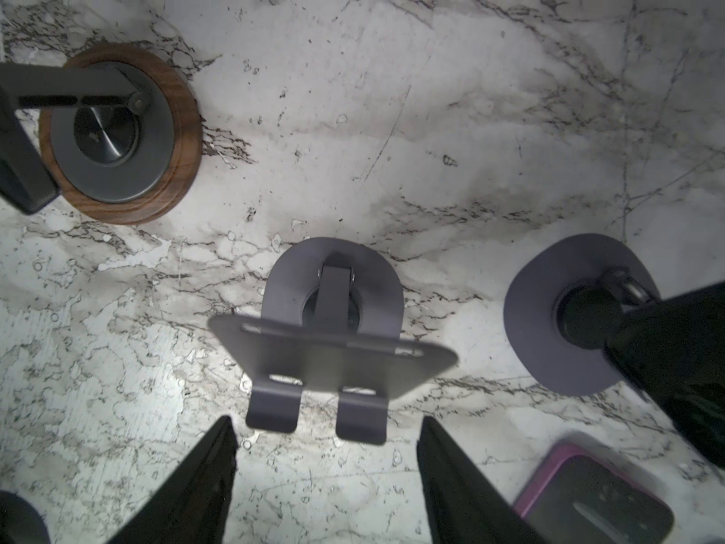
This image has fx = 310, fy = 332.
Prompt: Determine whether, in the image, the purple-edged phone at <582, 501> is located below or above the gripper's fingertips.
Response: below

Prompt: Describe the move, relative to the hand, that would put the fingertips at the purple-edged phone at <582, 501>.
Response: right: 14.2 cm, down: 10.2 cm, forward: 3.7 cm

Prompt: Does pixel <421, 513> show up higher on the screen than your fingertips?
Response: no

